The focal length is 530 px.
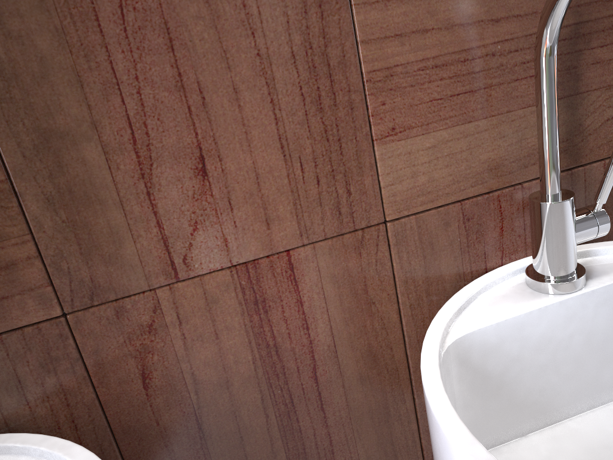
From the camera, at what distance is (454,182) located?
543mm

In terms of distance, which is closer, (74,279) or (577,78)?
(74,279)

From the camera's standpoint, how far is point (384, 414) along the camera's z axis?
0.60 meters

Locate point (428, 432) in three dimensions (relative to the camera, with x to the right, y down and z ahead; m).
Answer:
(0.14, 0.24, 0.63)

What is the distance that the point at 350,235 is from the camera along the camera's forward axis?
53cm

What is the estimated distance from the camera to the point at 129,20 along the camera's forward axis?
0.43 meters

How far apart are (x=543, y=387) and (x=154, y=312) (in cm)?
40

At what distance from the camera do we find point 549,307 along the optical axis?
0.52 metres

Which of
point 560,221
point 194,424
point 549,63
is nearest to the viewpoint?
point 549,63

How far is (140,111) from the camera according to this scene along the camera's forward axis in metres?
0.45

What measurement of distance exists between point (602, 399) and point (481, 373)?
0.16m

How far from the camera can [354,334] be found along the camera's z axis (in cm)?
56

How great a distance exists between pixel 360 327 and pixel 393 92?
0.24 m

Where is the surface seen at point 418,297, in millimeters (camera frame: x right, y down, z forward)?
(121, 73, 571)

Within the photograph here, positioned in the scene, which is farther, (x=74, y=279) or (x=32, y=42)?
(x=74, y=279)

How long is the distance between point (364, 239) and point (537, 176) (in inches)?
8.0

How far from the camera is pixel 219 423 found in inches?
21.7

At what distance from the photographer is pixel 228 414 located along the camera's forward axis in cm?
55

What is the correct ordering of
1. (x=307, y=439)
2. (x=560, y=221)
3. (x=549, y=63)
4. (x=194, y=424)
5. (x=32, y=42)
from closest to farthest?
(x=32, y=42)
(x=549, y=63)
(x=560, y=221)
(x=194, y=424)
(x=307, y=439)

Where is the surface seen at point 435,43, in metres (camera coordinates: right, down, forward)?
(0.12, -0.17, 0.50)

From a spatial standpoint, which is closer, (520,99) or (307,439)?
(520,99)

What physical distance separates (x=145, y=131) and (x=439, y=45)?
0.92 ft

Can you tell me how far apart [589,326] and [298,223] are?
31cm
